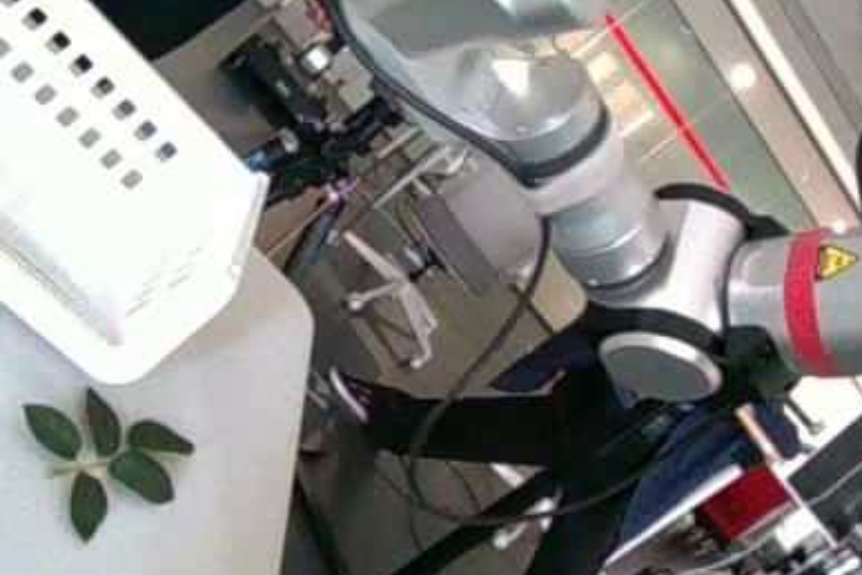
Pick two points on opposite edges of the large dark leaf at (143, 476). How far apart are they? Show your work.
Physical span ≈ 4.6 cm
Edge pixels: (117, 458), (172, 495)
Span in the image = √((172 − 117)² + (495 − 458)²) = 66 px
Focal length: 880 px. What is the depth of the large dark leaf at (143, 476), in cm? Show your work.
Depth = focal length × physical span ÷ span in the image = 880 × 4.6 ÷ 66 = 61.3 cm
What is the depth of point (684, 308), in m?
0.534
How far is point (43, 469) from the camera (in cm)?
51.9
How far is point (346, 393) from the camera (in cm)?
290.2
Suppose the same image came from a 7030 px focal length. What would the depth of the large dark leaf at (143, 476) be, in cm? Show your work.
Depth = focal length × physical span ÷ span in the image = 7030 × 4.6 ÷ 66 = 490.0 cm
